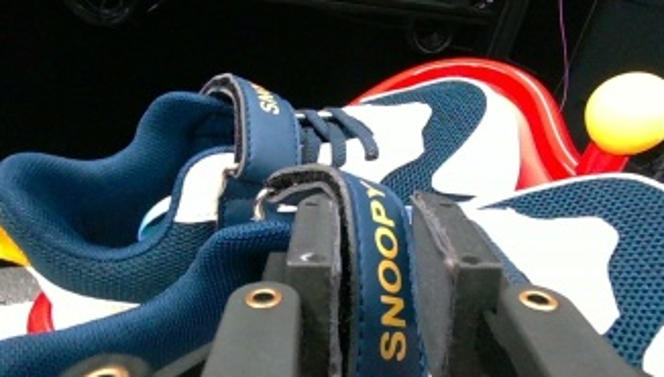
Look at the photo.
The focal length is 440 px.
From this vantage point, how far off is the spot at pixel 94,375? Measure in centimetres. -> The spot at pixel 94,375 sits about 6.0 cm away.
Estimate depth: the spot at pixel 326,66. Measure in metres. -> The camera is 1.213 m from the spot at pixel 326,66.
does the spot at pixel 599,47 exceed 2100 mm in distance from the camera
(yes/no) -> No.
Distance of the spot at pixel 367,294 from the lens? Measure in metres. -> Close to 0.094 m.
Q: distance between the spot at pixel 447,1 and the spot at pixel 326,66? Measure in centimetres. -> approx 36.8 cm
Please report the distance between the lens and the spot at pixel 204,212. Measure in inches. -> The depth is 5.6 in.
